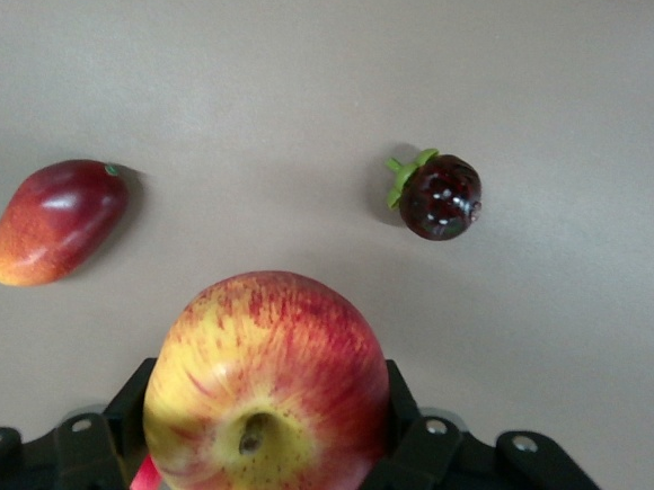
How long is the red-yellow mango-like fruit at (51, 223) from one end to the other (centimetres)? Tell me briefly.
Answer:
I'd say 11.0 cm.
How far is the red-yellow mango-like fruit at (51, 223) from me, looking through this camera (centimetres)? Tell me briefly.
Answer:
29.3 cm.
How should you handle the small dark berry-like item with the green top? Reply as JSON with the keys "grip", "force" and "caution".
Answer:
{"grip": "close the fingers around the sides of the dark body", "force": "gentle", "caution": "avoid pulling on the green top, and don't squeeze hard in case it is soft"}
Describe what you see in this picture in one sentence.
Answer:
A red and yellow apple sits between black gripper fingers, with a mango-like red-orange fruit and a small, dark, shiny berry-like item with a green top lying on a plain grey surface beyond it.
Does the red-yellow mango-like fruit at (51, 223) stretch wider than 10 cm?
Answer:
No
